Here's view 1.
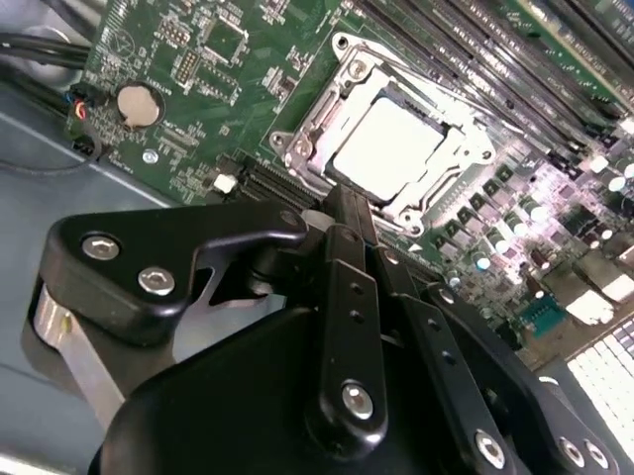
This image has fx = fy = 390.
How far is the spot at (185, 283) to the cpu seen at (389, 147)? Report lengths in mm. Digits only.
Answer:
146
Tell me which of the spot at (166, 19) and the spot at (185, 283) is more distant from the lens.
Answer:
spot at (166, 19)
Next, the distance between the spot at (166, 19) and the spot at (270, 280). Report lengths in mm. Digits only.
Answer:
141
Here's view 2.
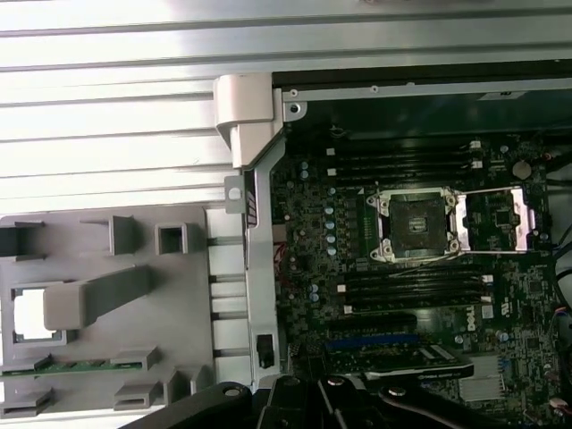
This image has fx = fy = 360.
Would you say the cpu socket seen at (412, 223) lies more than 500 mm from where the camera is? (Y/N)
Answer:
N
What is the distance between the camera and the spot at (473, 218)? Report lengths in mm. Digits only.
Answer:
367
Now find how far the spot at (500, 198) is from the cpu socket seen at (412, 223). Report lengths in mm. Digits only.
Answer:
99
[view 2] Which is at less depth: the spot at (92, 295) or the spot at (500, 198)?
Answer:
spot at (92, 295)
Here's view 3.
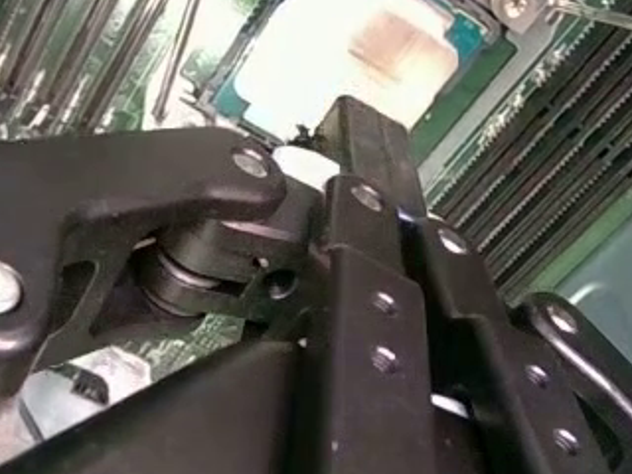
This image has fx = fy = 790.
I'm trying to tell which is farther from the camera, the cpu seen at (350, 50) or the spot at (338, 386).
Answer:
cpu seen at (350, 50)
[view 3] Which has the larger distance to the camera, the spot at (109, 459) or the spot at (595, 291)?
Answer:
spot at (595, 291)
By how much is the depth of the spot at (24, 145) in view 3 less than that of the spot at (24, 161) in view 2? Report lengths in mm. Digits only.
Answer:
290
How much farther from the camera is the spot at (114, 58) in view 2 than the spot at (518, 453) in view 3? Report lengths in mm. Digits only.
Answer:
301
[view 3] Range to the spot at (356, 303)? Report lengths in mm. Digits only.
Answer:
90
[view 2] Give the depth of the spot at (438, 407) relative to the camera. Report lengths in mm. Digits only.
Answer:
96
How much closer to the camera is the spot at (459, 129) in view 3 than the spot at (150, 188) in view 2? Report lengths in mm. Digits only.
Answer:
181
